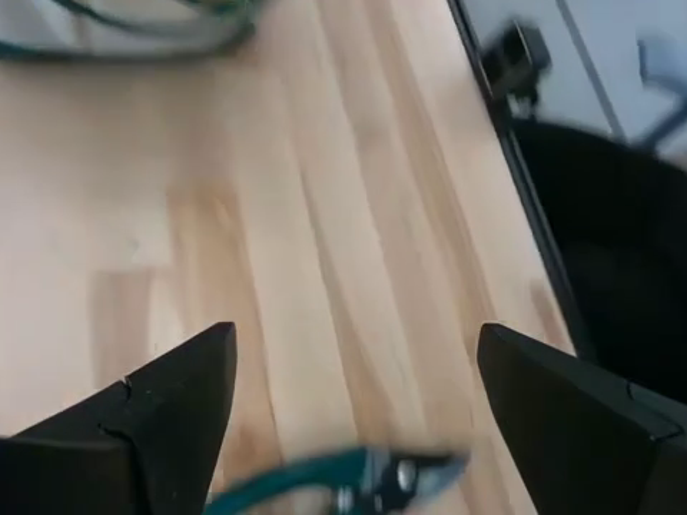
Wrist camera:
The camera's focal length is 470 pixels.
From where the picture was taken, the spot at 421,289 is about 325 mm away.
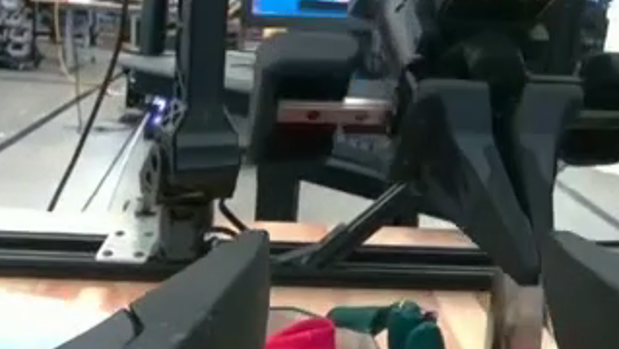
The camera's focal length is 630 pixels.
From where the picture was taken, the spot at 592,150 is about 281 mm away.
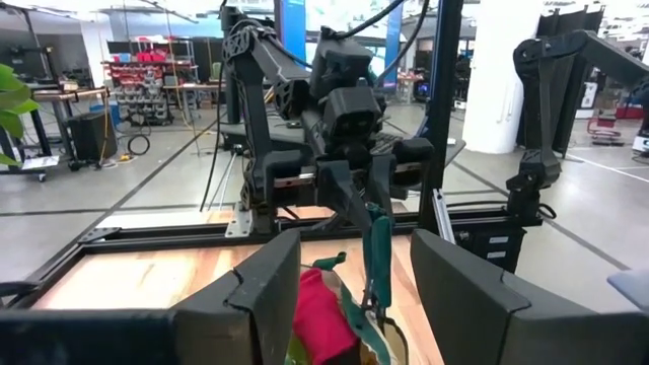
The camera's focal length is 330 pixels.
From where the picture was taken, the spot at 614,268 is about 2021 mm away.
